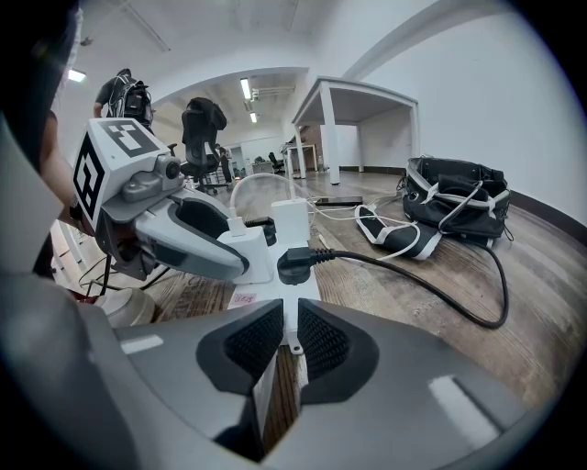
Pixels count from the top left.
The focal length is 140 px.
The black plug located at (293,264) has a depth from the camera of 0.128 metres.
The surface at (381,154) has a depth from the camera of 1.442 metres.
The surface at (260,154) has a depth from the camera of 5.756 metres.
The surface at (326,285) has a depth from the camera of 0.169 metres.
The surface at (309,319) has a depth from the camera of 0.091 metres.
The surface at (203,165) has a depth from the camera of 1.324 metres.
